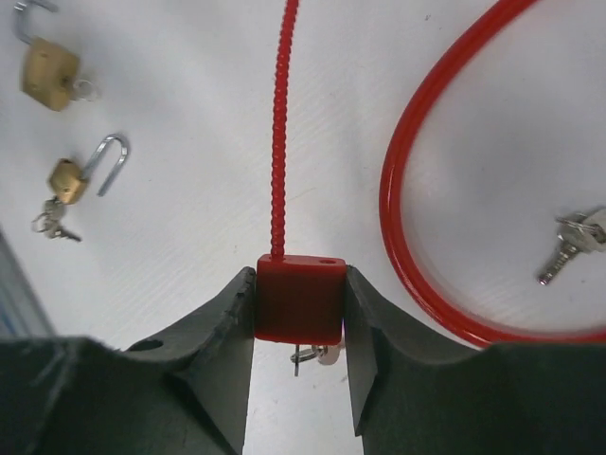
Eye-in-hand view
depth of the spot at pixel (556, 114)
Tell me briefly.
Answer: The z-distance from the camera to the spot at pixel (556, 114) is 18.7 centimetres.
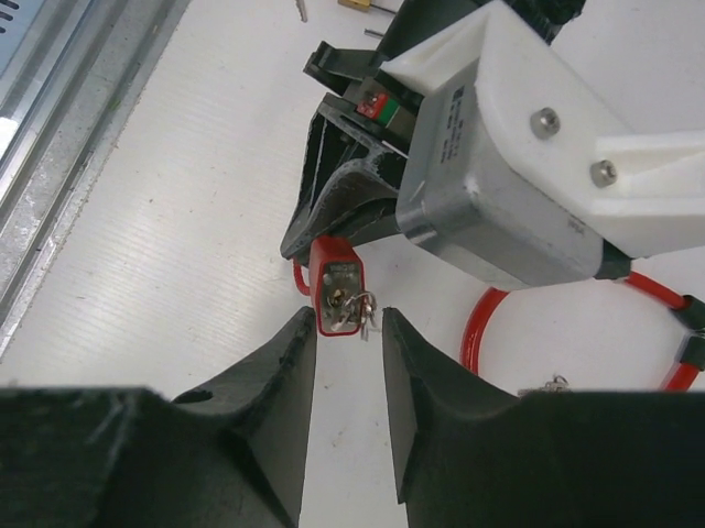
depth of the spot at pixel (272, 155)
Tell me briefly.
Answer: The z-distance from the camera to the spot at pixel (272, 155) is 32.9 centimetres.
